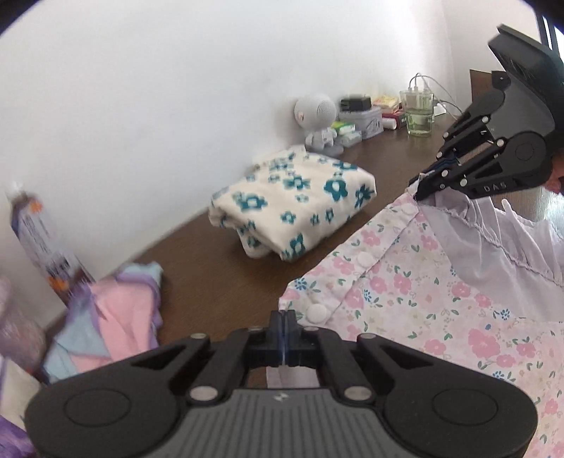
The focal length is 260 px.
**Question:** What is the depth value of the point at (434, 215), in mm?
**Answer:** 224 millimetres

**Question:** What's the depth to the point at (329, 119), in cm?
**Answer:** 47.1 centimetres

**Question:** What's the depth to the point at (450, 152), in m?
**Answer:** 0.202 metres

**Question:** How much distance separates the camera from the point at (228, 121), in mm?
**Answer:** 415 millimetres

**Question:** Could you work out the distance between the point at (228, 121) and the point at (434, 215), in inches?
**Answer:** 14.5 inches

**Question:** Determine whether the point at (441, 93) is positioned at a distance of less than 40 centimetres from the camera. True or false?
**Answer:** False

